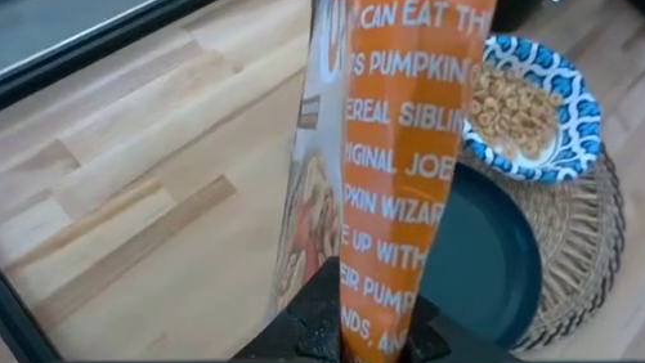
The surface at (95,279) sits 13.9 in from the camera.
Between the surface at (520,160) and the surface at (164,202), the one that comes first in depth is the surface at (164,202).
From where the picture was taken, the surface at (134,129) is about 16.3 in away.
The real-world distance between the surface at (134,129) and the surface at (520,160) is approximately 16.3 in.
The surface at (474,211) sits 16.7 in from the camera.
